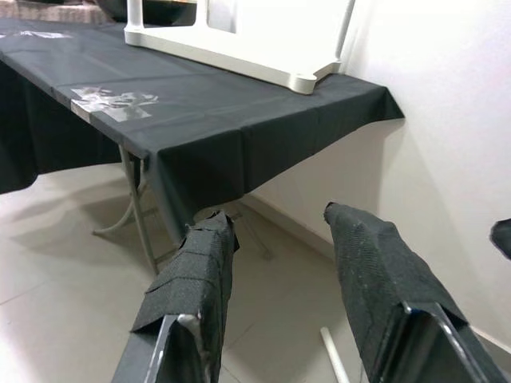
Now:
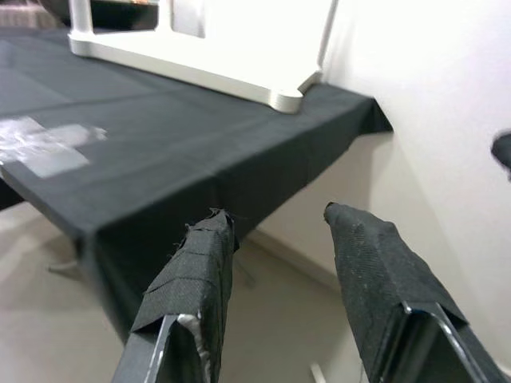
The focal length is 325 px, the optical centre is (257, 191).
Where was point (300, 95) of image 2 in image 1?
[315, 78]
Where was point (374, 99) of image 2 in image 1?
[386, 87]
